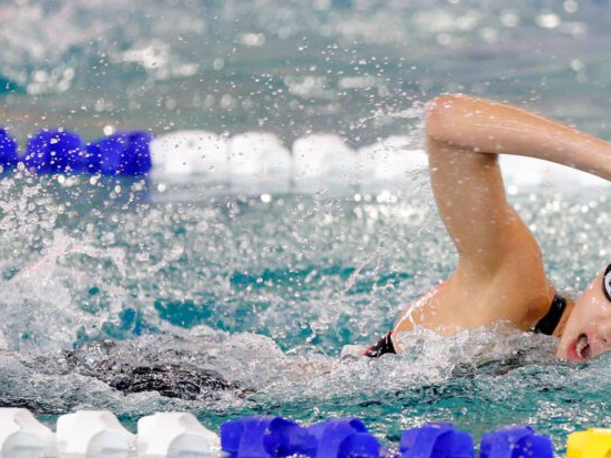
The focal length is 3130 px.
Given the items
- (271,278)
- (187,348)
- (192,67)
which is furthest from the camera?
(192,67)

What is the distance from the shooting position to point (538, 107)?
10051 millimetres

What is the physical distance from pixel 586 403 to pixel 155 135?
3771mm

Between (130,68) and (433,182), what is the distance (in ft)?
17.7

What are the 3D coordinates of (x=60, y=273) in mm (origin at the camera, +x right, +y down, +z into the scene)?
(-554, 100, 7080)

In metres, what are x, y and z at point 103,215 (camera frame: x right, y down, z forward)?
(-0.53, -0.04, 8.28)

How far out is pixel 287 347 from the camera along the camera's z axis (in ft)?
21.8

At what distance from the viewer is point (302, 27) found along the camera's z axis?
38.2 feet

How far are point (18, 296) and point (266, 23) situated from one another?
502 cm

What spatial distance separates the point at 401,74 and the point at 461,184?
500cm

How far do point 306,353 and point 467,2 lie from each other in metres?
6.04

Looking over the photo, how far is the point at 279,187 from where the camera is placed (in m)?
8.92

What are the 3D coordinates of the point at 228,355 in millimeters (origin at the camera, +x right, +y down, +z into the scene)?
(-150, 248, 6144)

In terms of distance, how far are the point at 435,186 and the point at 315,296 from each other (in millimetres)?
1729

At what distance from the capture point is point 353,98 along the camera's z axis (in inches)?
401

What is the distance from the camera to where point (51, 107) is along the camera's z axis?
33.0 feet

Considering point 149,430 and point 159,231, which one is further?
point 159,231

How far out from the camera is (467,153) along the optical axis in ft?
17.6

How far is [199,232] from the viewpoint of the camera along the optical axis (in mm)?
8086

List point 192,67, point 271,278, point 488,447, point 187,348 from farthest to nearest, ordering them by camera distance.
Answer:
point 192,67
point 271,278
point 187,348
point 488,447

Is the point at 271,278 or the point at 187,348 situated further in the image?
the point at 271,278

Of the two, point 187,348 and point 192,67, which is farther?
point 192,67

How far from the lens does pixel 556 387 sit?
18.9 feet
